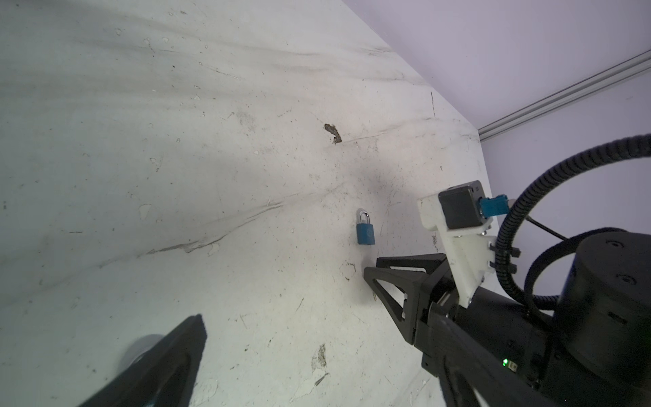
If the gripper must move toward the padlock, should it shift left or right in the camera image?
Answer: right
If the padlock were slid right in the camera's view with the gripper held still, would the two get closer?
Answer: no
